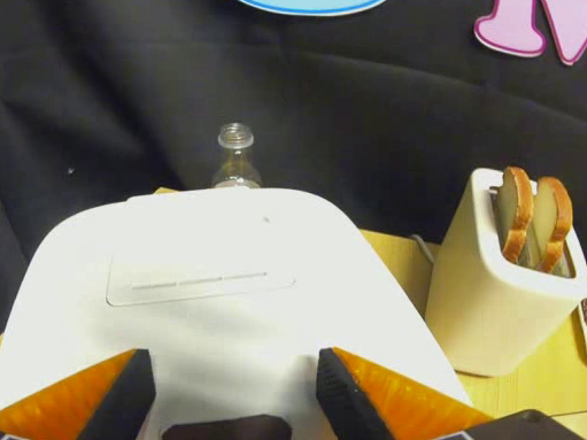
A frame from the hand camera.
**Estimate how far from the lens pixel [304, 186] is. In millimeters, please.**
Roughly 578 millimeters.

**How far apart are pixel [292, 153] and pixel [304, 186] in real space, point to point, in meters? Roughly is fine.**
Roughly 0.07 meters.

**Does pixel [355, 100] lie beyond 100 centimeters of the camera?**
No.

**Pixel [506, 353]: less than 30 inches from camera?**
Yes.

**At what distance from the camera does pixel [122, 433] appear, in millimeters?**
Roughly 97 millimeters.

